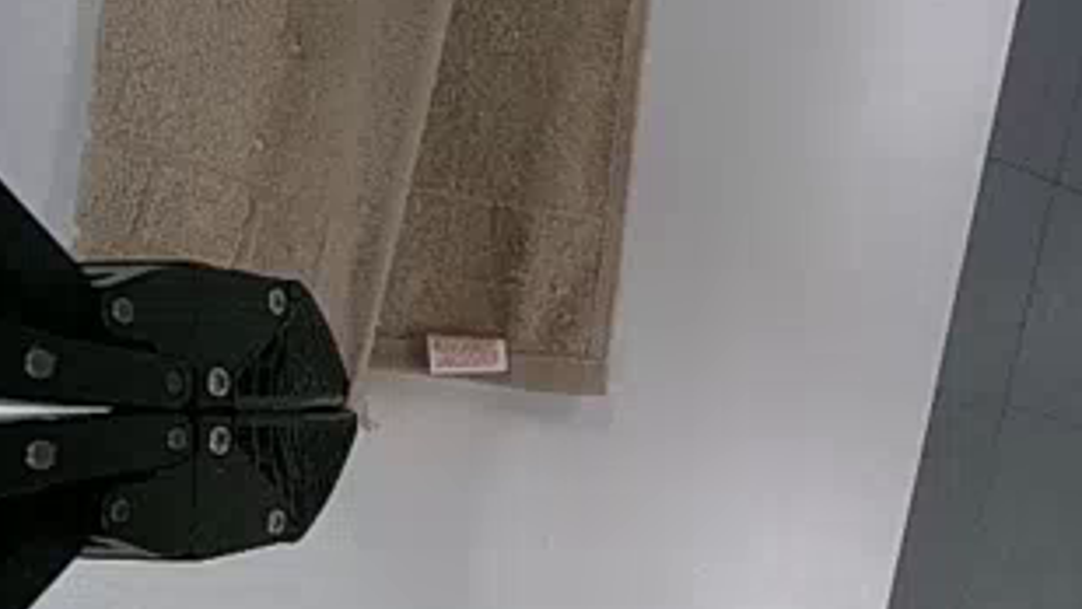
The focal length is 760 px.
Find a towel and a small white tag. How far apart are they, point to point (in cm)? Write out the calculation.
Towel: at (526, 162), depth ≈ 27.9 cm
Small white tag: at (470, 355), depth ≈ 27.5 cm
Offset across the image ≈ 7.4 cm
Depth offset = 27.9 - 27.5 = 0.4 cm
Total distance = √(offset across the image² + depth offset²) = √(7.4² + 0.4²) = 7.4 cm
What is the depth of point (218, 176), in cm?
25.7
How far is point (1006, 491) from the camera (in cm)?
132.9
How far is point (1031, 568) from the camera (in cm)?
135.1
